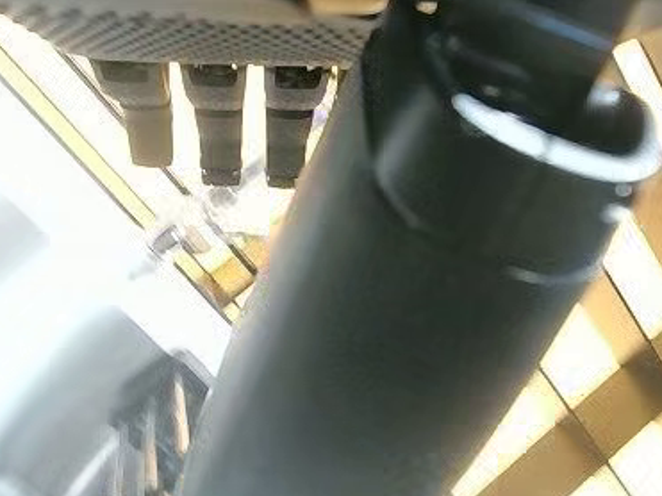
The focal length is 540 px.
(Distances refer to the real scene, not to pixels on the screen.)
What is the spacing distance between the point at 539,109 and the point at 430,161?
13 millimetres

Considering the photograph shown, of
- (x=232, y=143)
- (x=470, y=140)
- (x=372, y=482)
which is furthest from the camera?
(x=232, y=143)

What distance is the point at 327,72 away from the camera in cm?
11.3

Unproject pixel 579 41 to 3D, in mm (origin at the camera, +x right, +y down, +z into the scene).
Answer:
(24, -20, 53)

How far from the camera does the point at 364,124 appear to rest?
0.171ft

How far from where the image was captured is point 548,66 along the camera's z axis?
5.3cm

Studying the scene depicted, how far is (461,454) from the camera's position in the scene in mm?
66

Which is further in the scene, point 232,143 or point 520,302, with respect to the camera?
point 232,143

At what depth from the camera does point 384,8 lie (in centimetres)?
6.0

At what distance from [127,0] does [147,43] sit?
0.052ft

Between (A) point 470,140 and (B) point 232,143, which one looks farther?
(B) point 232,143

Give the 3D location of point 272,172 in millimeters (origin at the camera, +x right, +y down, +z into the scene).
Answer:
(-17, -22, 156)

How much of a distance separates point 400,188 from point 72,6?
0.05 m

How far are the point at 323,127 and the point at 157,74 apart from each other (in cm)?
7.4

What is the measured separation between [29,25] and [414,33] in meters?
0.05

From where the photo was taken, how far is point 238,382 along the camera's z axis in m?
0.07

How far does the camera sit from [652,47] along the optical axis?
92.9 cm

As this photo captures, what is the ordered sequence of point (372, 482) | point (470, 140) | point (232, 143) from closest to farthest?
point (470, 140), point (372, 482), point (232, 143)

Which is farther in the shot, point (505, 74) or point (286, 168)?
point (286, 168)

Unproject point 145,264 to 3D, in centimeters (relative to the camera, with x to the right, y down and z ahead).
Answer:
(-17.3, 1.6, 49.6)

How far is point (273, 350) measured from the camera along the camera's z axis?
65 millimetres

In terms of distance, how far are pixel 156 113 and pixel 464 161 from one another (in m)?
0.11

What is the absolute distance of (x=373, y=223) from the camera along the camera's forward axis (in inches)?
2.05
